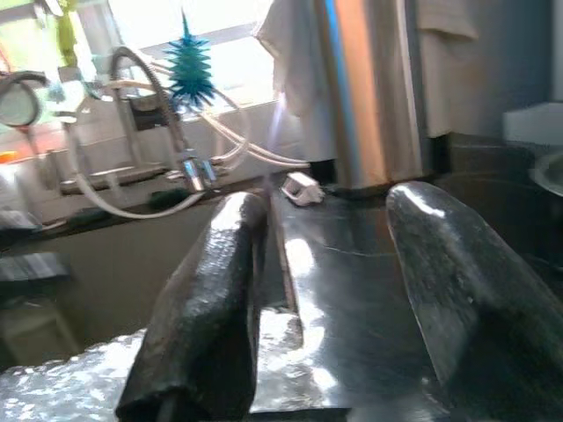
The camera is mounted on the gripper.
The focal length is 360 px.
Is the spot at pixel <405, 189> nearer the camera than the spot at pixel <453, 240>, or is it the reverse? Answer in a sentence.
Of the spot at pixel <453, 240> and the spot at pixel <405, 189>, the one nearer the lens is the spot at pixel <453, 240>.
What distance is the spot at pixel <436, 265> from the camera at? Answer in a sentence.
Measured from the camera, the spot at pixel <436, 265> is 70mm away.
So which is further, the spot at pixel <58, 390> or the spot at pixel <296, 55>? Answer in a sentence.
Of the spot at pixel <58, 390> and the spot at pixel <296, 55>, the more distant from the viewpoint is the spot at pixel <296, 55>.
